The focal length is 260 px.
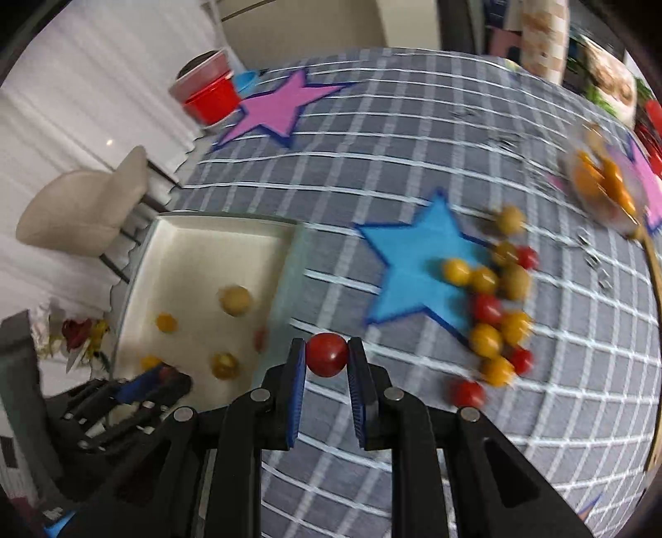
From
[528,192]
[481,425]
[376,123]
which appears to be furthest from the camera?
[376,123]

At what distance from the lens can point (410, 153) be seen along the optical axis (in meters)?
0.221

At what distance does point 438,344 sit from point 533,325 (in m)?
0.083

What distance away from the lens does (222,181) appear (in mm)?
289

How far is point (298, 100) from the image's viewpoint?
30.9 centimetres

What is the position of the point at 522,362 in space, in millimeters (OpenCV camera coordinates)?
(135, 54, 129)

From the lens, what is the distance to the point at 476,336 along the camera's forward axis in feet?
0.485

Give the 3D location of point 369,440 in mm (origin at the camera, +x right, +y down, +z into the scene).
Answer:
(13, 45, 62)

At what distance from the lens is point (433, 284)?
18.1 centimetres

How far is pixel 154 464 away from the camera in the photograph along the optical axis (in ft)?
0.139

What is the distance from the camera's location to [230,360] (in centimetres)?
19.4

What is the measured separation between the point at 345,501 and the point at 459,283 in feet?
0.628

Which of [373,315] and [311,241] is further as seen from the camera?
[311,241]

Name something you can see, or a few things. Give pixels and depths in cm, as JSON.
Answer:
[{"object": "smooth red tomato", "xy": [327, 355], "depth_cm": 10.8}, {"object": "blue star", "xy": [418, 269], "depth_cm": 18.8}]

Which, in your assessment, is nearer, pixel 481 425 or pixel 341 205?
pixel 481 425

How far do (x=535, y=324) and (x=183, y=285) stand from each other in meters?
0.338

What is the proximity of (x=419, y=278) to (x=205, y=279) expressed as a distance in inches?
8.05

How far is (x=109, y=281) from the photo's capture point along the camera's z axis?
1.172 metres
